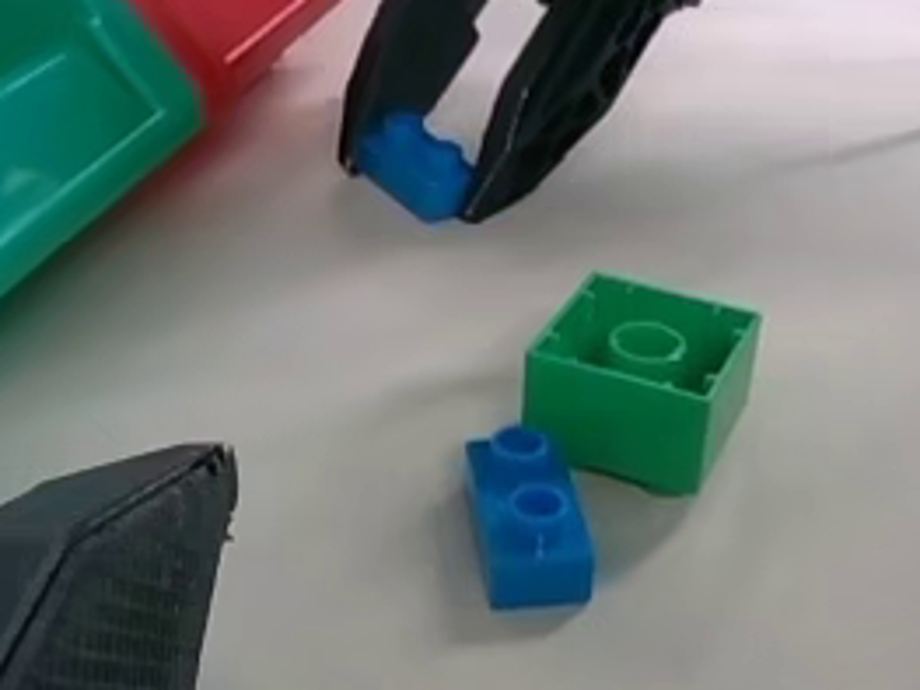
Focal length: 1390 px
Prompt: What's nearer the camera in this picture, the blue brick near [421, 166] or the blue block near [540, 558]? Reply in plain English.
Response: The blue brick near [421, 166] and the blue block near [540, 558] differ in depth, and the closer of them is the blue block.

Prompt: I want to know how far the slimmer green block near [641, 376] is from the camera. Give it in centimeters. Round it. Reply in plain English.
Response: The slimmer green block near [641, 376] appears at a camera distance of 23 centimeters.

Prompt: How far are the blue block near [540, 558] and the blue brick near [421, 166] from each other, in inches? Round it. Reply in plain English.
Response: Straight-line distance, the blue block near [540, 558] to the blue brick near [421, 166]: 5 inches.

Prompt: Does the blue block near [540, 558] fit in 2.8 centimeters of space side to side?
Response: yes

